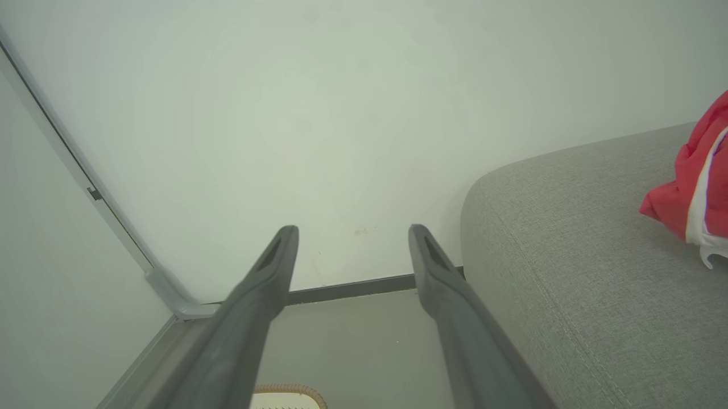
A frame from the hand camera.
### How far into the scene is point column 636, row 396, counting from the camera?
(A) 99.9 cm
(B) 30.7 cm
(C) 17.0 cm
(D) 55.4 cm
C

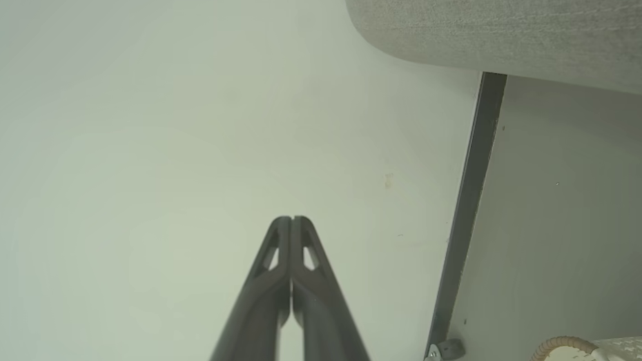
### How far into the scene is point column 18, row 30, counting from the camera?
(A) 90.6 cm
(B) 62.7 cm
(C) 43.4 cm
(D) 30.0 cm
C

